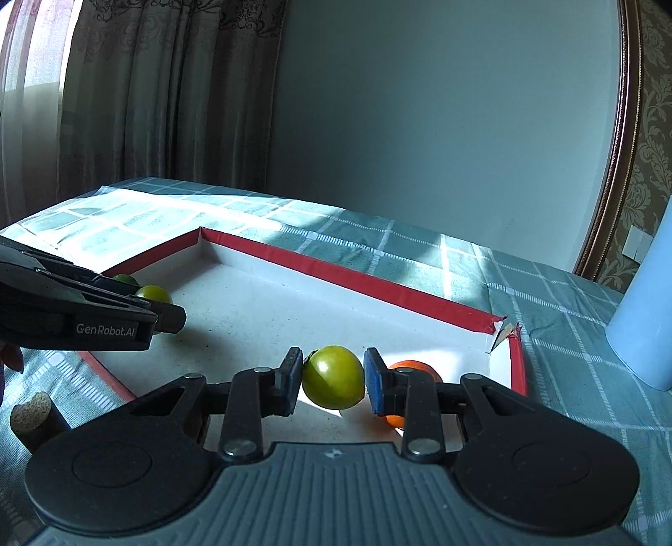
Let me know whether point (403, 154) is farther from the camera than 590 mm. Yes.
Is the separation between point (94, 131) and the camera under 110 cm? Yes.
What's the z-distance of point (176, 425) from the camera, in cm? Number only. 5.9
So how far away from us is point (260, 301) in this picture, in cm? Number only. 26.8
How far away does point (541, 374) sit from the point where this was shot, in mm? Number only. 227
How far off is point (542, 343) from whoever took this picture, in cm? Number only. 26.8
